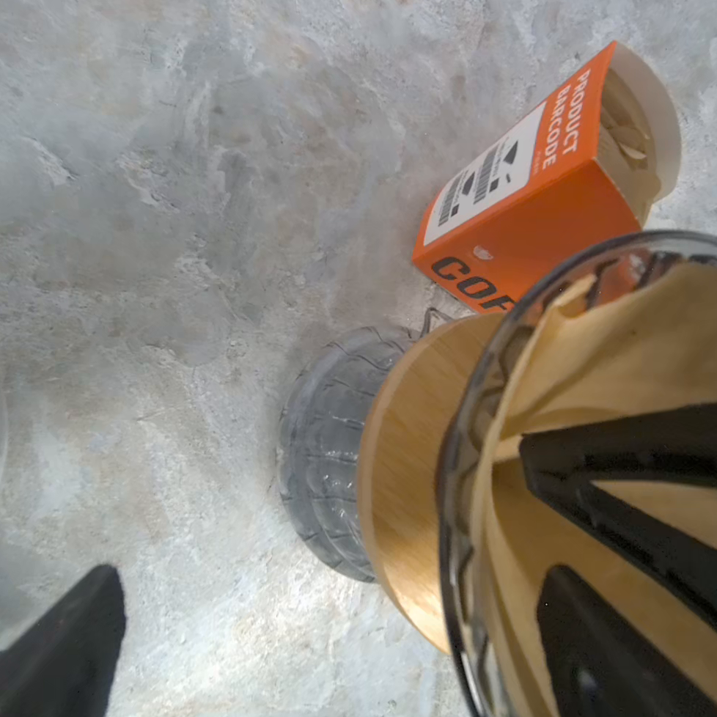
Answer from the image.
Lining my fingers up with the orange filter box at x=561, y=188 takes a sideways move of 0.084 metres to the right.
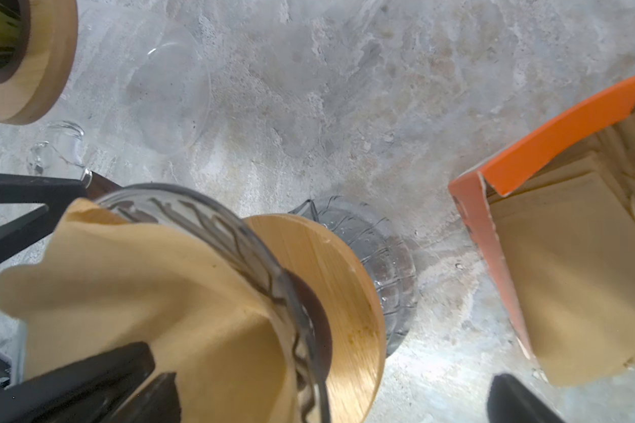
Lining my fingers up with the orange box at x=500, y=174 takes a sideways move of 0.055 metres to the right.
